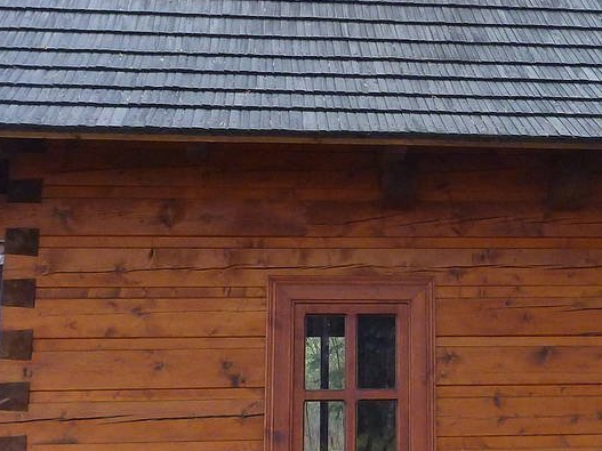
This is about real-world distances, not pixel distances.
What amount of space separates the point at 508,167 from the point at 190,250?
1.83 meters

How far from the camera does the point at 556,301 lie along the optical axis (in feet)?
19.5

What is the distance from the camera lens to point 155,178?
233 inches

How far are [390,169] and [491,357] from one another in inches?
47.8

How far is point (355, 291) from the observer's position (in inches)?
231

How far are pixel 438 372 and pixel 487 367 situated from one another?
0.28 m

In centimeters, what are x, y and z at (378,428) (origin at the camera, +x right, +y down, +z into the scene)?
(44, 111, 591)

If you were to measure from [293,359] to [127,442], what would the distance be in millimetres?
934

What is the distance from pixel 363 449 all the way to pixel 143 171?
6.34 feet

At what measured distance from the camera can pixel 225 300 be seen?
5.86 m

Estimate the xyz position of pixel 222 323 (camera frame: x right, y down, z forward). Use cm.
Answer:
(-41, 52, 584)

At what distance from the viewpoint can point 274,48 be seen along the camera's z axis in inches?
241

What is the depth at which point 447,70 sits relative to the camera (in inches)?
236

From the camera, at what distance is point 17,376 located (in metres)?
5.80

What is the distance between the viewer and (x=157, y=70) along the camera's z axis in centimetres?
587

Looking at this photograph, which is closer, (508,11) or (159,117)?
(159,117)

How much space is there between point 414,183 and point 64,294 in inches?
76.4

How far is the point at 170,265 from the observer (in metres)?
5.88

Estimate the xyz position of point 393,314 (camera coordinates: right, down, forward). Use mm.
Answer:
(519, 494, 5914)
